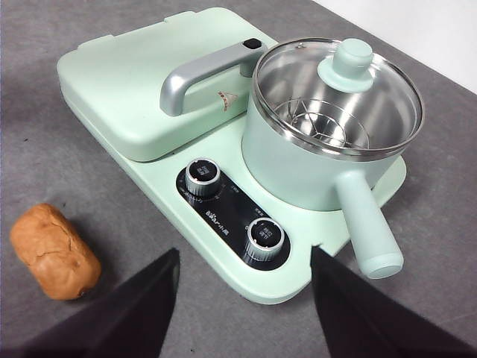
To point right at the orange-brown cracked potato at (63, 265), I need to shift 6 inches left and 4 inches down.
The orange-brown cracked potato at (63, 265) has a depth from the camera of 11 inches.
